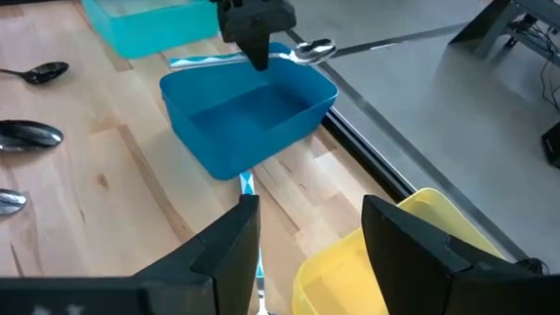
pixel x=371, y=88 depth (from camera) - 1984 millimetres
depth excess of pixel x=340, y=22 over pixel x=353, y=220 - 2065 millimetres
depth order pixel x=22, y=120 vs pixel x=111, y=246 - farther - pixel x=22, y=120
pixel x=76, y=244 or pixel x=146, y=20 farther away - pixel x=146, y=20
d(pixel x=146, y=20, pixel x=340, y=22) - 2261 millimetres
